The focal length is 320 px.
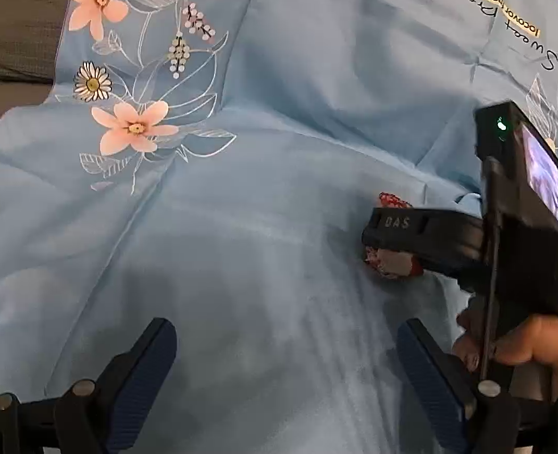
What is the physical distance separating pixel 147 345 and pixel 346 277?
0.559 feet

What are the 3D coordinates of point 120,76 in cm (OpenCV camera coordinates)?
(-20.0, -19.0, 33.5)

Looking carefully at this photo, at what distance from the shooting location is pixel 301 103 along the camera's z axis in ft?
1.137

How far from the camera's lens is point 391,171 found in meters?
0.339

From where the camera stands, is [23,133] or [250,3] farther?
[250,3]

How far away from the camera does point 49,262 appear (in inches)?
7.02

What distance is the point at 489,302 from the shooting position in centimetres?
10.9

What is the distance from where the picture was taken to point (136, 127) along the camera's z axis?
1.111 feet

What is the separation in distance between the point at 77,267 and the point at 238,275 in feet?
0.370

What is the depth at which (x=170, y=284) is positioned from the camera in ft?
0.649

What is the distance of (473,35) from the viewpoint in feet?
0.849

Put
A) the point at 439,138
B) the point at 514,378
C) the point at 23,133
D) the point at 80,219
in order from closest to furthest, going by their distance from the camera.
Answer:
the point at 514,378, the point at 80,219, the point at 23,133, the point at 439,138

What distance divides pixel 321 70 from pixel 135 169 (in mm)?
218

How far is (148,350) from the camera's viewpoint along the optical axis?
0.094 metres

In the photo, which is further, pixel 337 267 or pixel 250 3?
pixel 250 3

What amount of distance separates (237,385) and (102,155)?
0.857ft

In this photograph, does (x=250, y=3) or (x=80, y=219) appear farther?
(x=250, y=3)

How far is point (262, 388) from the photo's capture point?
167 millimetres

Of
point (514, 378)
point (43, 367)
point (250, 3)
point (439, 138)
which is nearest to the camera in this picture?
point (514, 378)

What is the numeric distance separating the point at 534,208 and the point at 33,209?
1.068 feet

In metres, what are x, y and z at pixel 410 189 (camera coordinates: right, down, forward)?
(0.142, -0.041, 0.326)

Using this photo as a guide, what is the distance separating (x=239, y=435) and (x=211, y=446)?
1.7cm

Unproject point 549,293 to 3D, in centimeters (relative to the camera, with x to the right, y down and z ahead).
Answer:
(10.1, 2.4, 8.6)
